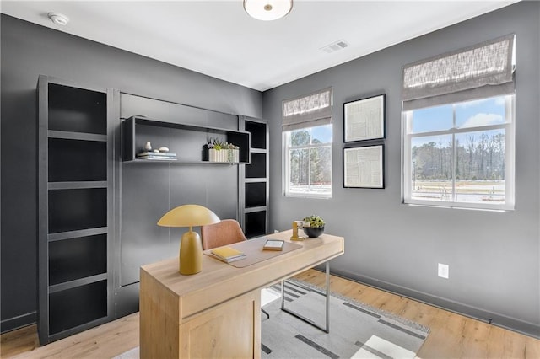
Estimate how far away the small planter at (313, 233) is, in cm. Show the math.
Endpoints: (302, 229), (324, 229)
Physical size ~ 19.0 cm
Apparent size = 324 - 302 = 22 px
Focal length ~ 260 px
Distance from the camera = focal length * physical size / apparent size = 260 * 19.0 / 22 = 224.5 cm
